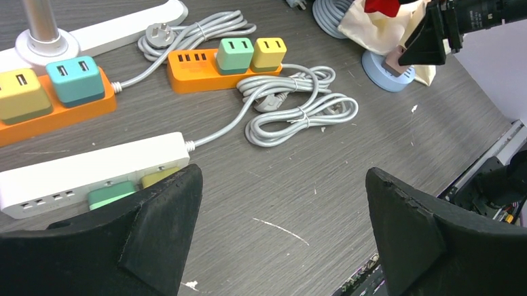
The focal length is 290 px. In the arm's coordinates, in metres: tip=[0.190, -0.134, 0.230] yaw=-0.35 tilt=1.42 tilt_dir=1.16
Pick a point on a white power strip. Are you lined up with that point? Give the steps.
White power strip: at (49, 185)
Where the gripper would land, going straight down: (210, 245)
Gap right in the image ≈ -0.152 m
Gap up in the image ≈ 0.031 m
Image right, in the arm's axes = (cos(yaw), sin(yaw)) = (cos(-0.35), sin(-0.35)) = (0.939, -0.343)
Image up, in the arm's axes = (-sin(yaw), cos(yaw)) = (0.343, 0.939)
Move = gap right · image right + gap up · image up = -0.152 · (0.939, -0.343) + 0.031 · (0.343, 0.939) = (-0.132, 0.081) m
Target = tip + move = (0.190, -0.134) + (-0.132, 0.081) = (0.058, -0.053) m
Distance to move = √((-0.132)² + 0.081²) = 0.155 m
Lined up (within 0.02 m)? 0.155 ≥ 0.02, so no
